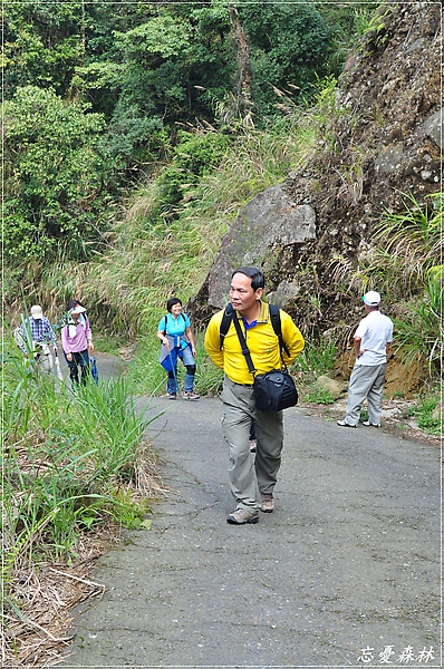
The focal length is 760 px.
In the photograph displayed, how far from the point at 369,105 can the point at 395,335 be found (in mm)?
4238

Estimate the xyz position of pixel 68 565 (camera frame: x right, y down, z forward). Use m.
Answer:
(-0.89, 1.34, 4.39)

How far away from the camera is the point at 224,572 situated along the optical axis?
4.55 metres

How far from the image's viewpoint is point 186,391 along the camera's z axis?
38.5 ft

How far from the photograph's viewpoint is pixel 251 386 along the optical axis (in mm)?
5391

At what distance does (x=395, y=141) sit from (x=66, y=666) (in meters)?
9.40

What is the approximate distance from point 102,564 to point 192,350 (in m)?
7.13

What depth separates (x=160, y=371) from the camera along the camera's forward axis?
542 inches

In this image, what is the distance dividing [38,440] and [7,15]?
22219mm

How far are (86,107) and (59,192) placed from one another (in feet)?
11.0

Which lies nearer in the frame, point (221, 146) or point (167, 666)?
point (167, 666)

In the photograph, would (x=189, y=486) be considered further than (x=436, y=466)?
No

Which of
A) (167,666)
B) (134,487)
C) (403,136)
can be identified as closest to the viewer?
(167,666)

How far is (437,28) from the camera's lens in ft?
36.9

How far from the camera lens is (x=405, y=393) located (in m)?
9.76

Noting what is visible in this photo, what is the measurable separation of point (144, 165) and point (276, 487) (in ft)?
58.0

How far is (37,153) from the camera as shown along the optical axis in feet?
69.6

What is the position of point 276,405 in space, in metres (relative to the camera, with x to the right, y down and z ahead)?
(0.37, 0.48, 5.15)

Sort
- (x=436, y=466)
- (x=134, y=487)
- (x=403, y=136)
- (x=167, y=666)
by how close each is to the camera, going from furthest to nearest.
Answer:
1. (x=403, y=136)
2. (x=436, y=466)
3. (x=134, y=487)
4. (x=167, y=666)

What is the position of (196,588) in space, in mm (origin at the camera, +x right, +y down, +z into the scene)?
(-144, 1454, 4340)

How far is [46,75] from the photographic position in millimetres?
24766

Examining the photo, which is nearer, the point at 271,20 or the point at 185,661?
the point at 185,661

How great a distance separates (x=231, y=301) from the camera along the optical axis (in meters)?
5.29
